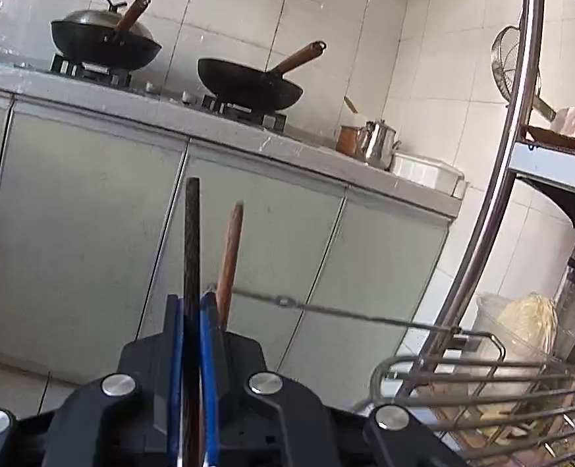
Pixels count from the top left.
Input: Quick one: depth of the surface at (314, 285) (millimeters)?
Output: roughly 1036 mm
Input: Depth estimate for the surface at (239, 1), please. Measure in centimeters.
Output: roughly 127.5 cm
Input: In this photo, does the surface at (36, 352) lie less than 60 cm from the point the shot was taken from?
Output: no
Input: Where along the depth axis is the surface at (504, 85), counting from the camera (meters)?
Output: roughly 0.546 m
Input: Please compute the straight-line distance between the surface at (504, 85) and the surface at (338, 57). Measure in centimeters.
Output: roughly 102.1 cm
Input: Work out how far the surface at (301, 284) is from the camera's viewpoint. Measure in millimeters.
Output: roughly 1022 mm
